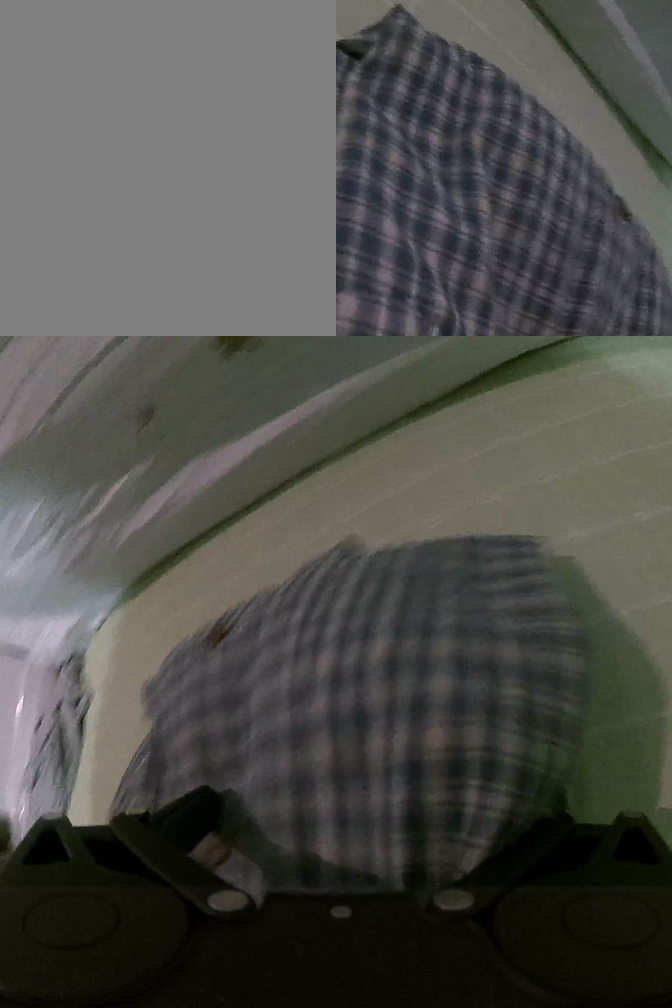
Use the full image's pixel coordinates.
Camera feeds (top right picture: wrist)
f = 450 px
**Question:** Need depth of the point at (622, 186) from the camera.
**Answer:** 15.3 inches

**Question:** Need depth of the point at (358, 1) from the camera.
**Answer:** 8.3 inches

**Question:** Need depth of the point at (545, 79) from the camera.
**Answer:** 13.0 inches

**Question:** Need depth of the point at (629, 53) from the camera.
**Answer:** 14.9 inches

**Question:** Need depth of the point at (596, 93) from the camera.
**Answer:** 15.8 inches

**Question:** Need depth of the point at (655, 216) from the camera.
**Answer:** 17.4 inches

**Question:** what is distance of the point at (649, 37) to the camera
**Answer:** 14.1 inches

